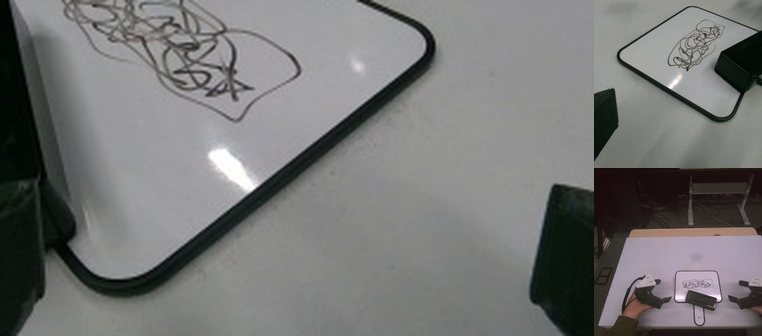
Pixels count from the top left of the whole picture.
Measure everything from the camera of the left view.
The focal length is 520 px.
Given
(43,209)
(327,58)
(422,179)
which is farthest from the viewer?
(327,58)

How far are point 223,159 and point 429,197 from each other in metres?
0.067

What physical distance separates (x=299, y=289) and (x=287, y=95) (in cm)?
7.6

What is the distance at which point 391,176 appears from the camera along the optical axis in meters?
0.171

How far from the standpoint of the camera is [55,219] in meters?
0.144

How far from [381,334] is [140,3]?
18.3 cm

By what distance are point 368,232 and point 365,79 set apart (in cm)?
6.4

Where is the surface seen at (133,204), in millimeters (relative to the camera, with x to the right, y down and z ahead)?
(-53, 12, 162)

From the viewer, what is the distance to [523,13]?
0.736 feet

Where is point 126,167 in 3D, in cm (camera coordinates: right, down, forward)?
(-5.9, 0.0, 17.3)

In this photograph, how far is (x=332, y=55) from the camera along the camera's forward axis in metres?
0.205

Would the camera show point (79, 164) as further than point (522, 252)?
Yes

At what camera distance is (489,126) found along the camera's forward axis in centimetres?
18.4

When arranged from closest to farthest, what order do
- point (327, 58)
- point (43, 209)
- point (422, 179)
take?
point (43, 209), point (422, 179), point (327, 58)

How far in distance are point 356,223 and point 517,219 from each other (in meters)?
0.047

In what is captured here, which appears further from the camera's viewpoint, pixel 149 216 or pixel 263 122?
pixel 263 122

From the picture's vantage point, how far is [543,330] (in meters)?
0.139

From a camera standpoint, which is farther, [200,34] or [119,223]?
[200,34]

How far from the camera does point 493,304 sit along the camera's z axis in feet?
0.471

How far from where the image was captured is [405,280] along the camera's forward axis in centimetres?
14.8

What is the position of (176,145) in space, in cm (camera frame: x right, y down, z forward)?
(-4.3, -0.8, 17.8)

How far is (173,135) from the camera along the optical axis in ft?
0.593

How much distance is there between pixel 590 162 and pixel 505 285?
0.056 m
